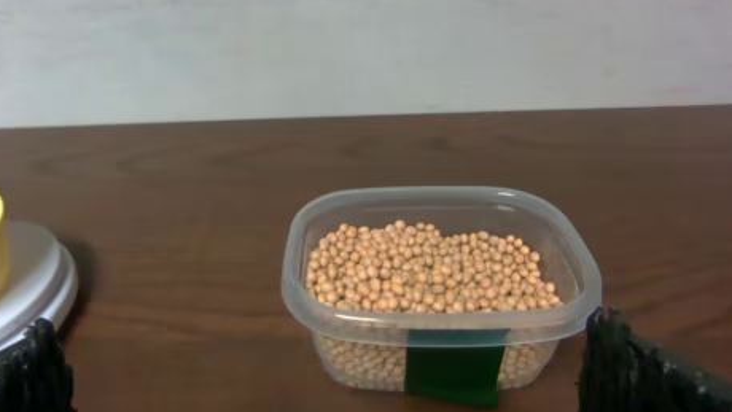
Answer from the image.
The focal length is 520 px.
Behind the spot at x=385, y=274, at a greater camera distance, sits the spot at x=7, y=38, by ten inches.
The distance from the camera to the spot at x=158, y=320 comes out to thirteen inches.
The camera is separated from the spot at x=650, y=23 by twenty-two inches.
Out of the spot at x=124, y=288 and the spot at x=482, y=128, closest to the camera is the spot at x=124, y=288.
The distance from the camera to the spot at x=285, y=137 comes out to twenty-two inches.
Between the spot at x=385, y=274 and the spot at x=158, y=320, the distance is six inches.
